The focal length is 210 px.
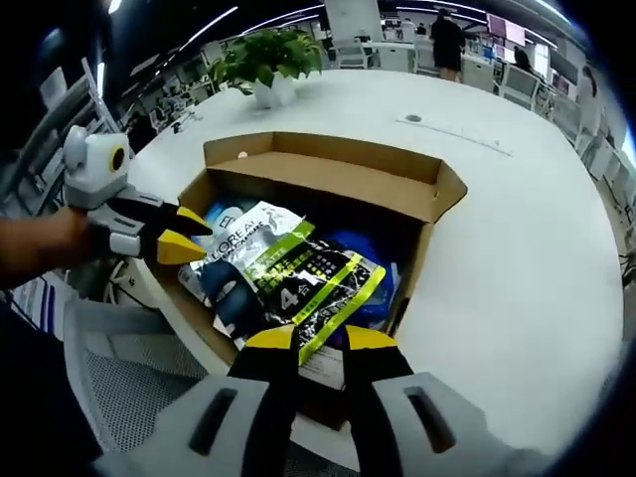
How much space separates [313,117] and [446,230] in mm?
433

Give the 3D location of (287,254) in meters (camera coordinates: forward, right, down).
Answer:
(0.176, -0.026, 0.017)

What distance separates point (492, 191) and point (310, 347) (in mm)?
340

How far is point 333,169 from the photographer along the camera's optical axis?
0.27m

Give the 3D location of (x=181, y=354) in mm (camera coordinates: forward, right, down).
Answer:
(202, -183, 159)

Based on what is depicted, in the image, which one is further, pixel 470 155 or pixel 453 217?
pixel 470 155

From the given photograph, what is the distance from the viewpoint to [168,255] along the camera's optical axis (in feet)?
0.51

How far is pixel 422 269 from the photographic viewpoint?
0.21 metres

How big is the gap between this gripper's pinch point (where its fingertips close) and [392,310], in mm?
43

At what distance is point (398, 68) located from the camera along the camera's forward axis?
2.03m

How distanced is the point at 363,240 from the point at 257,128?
0.51m

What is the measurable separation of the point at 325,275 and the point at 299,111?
548 millimetres

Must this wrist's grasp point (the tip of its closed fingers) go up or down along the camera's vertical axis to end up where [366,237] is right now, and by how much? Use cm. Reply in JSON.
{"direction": "up", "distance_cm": 5.4}

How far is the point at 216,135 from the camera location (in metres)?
0.59

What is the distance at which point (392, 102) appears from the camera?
0.48 m

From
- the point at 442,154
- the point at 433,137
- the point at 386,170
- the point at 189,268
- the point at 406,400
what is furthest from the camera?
the point at 433,137

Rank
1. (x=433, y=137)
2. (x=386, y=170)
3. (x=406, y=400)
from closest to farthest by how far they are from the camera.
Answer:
(x=406, y=400)
(x=386, y=170)
(x=433, y=137)

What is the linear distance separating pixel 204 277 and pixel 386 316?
0.17 meters

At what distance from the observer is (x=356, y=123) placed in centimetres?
42.4

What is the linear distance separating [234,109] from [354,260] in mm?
910

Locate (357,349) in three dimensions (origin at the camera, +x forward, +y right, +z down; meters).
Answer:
(0.083, 0.017, 0.051)

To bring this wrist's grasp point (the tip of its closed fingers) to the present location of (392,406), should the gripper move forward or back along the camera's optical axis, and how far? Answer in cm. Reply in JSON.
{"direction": "back", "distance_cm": 8.7}

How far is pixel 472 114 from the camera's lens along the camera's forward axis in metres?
0.40

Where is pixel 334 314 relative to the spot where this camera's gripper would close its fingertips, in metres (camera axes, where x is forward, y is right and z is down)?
(0.010, 0.000, -0.001)

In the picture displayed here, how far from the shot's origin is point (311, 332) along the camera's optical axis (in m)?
0.13

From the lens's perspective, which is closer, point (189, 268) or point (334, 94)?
point (189, 268)
